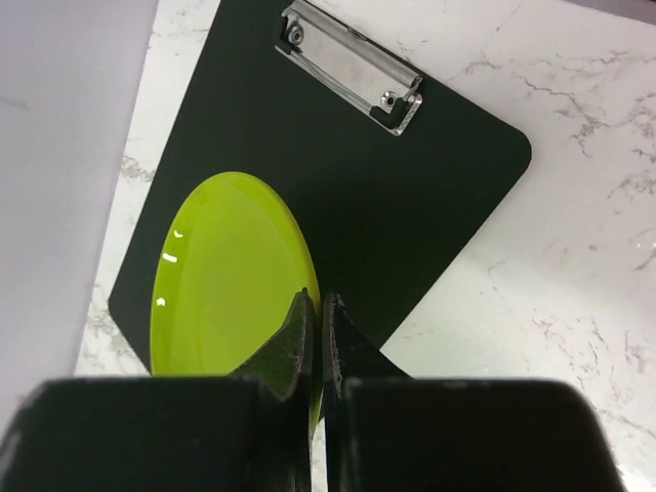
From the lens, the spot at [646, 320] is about 155 mm away.
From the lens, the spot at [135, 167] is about 327 mm away.
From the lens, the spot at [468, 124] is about 182 mm away.
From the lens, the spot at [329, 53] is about 216 mm away.
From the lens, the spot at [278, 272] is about 175 mm away.
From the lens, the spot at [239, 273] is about 197 mm away.
